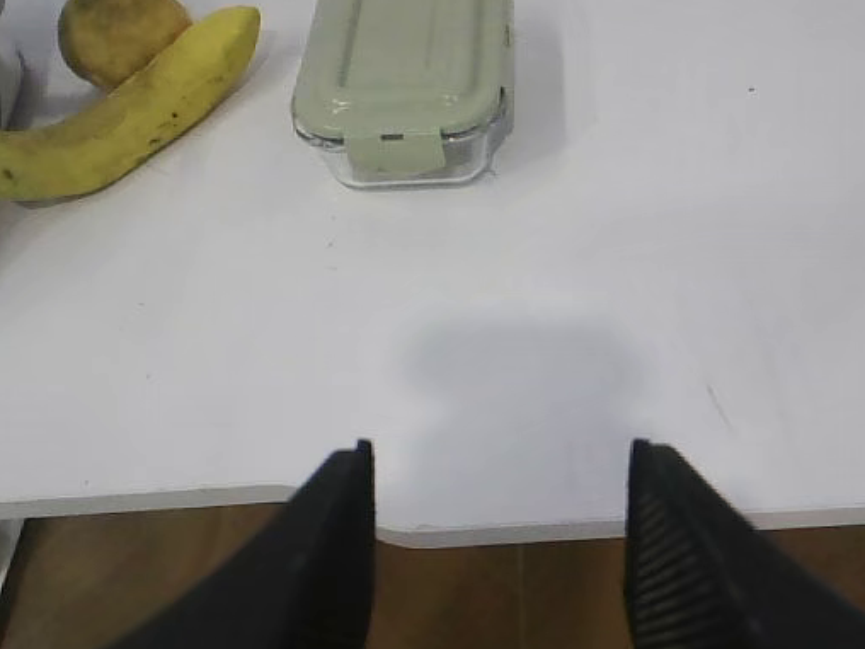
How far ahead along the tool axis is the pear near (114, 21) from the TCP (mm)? 395 mm or so.
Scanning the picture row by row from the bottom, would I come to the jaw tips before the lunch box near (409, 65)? Yes.
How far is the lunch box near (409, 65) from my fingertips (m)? approx 0.316 m
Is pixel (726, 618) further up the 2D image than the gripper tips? No.
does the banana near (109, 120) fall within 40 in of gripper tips Yes.
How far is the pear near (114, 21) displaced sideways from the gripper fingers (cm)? Approximately 20.1 cm left.
